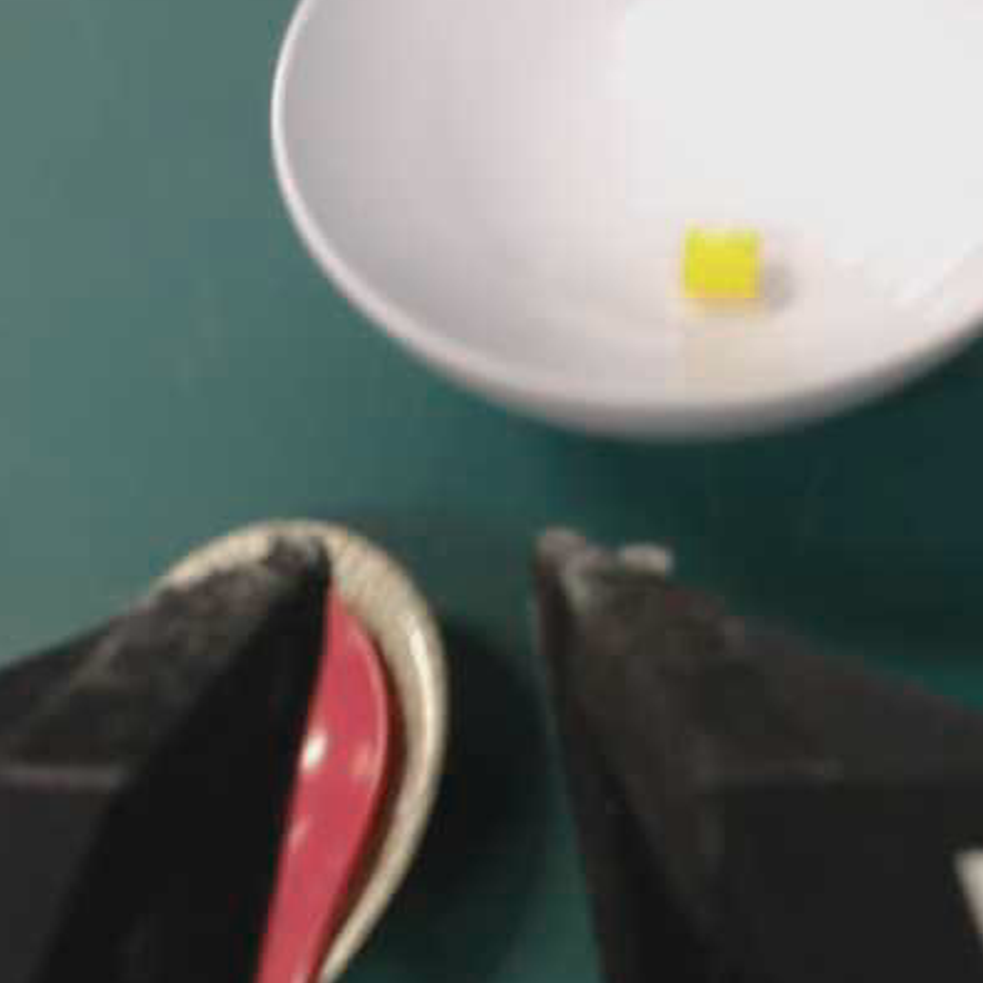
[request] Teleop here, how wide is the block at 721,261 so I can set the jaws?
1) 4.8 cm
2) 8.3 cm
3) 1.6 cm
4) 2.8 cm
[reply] 3)
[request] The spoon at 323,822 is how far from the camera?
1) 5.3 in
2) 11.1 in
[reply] 2)
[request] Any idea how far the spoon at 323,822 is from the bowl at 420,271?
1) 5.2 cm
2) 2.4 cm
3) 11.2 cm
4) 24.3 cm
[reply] 3)
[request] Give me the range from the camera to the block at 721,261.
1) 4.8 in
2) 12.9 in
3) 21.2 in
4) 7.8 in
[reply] 2)
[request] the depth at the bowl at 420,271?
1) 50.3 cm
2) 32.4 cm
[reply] 2)
